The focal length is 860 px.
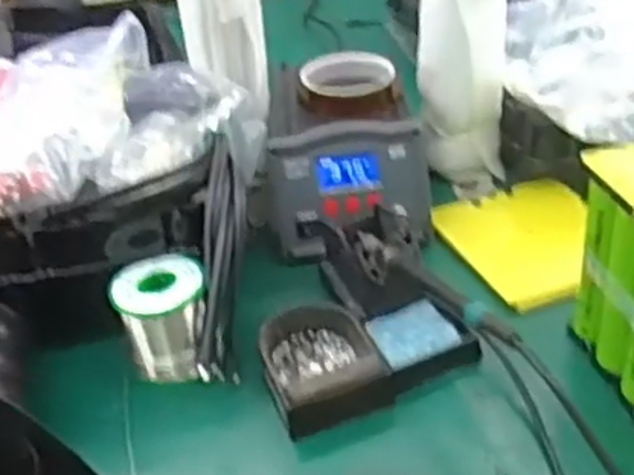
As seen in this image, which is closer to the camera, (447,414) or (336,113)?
(447,414)

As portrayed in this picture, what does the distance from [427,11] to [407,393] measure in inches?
13.29

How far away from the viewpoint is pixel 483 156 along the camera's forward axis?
2.620ft

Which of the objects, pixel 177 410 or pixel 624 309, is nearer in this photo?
pixel 624 309

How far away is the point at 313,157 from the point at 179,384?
21.5 cm

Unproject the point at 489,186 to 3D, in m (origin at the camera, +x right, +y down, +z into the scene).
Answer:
(0.162, -0.048, 0.805)

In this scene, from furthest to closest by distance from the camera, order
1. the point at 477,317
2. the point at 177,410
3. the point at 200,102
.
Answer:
the point at 200,102 > the point at 177,410 > the point at 477,317

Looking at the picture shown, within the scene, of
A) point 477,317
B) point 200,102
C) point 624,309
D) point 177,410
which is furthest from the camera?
point 200,102

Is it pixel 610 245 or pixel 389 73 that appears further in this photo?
pixel 389 73

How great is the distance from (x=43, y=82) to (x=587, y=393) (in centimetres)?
43.6

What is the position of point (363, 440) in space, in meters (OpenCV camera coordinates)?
(0.031, 0.134, 0.569)

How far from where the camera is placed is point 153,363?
2.087 feet

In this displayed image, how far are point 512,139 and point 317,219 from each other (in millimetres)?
209

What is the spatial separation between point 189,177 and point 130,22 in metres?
0.121

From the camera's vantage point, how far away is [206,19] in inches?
27.17

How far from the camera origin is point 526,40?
2.715ft

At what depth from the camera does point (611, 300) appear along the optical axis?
55.6 centimetres

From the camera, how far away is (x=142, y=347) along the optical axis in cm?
62.9

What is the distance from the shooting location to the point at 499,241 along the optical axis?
80.6 cm

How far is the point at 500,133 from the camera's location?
0.808 m

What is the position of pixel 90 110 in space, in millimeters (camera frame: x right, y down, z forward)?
(-157, -88, 600)

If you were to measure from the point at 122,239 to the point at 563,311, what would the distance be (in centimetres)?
33.8

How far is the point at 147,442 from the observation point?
586mm
